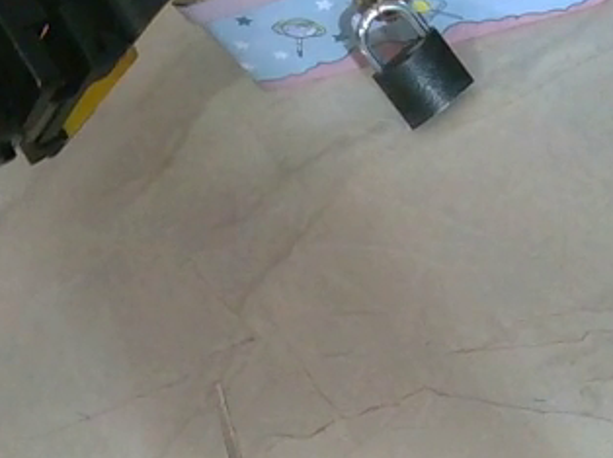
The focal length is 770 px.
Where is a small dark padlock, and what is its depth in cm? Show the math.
Pixel: (422, 76)
Opposite edges: (370, 8), (445, 107)
Span in pixels = √((445 - 370)² + (107 - 8)²) = 124 px
Real span ≈ 4.9 cm
Depth = focal length · real span / span in pixels = 770 · 4.9 / 124 = 30.4 cm
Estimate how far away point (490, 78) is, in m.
0.32
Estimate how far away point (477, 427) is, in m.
0.28
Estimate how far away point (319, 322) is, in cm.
32.6
